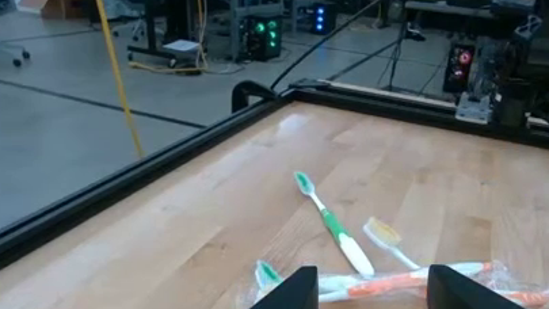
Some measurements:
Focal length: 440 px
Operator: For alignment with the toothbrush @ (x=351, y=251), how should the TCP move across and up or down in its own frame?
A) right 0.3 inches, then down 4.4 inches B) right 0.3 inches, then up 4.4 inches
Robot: A) right 0.3 inches, then down 4.4 inches
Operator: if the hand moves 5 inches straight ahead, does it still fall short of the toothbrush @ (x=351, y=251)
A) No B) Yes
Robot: B) Yes
